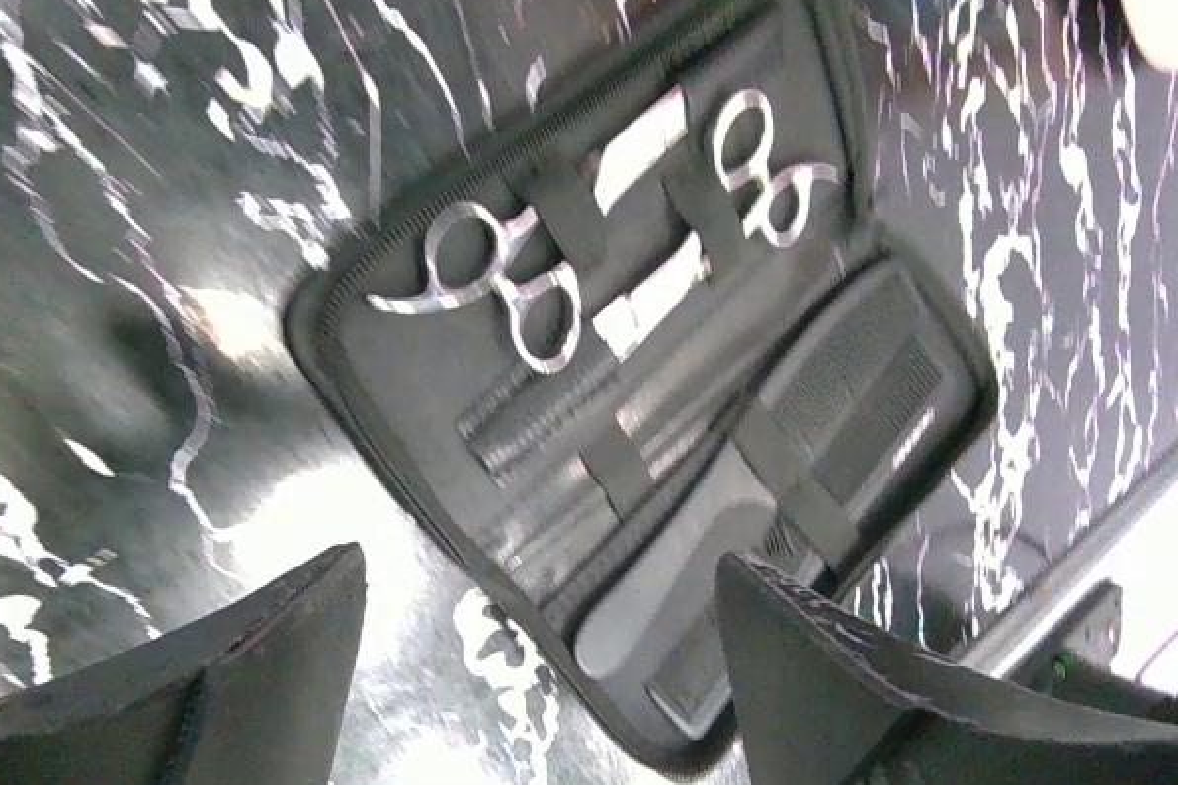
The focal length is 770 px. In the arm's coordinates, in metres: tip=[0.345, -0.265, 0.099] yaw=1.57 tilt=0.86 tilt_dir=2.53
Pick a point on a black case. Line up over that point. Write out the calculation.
Black case: pixel (825, 362)
Spot straight below the gripper: (372, 485)
Gap right in the picture ≈ 0.177 m
Gap up in the picture ≈ 0.031 m
Picture right, in the arm's axes = (cos(yaw), sin(yaw)) = (cos(1.57), sin(1.57)) = (0.001, 1.000)
Picture up, in the arm's axes = (-sin(yaw), cos(yaw)) = (-1.000, 0.001)
Move = gap right · picture right + gap up · picture up = 0.177 · (0.001, 1.000) + 0.031 · (-1.000, 0.001) = (-0.031, 0.177) m
Goal = tip + move = (0.345, -0.265) + (-0.031, 0.177) = (0.314, -0.088) m
Length of the move = √((-0.031)² + 0.177²) = 0.180 m
Lined up already (within 0.02 m)? 0.180 ≥ 0.02, so no
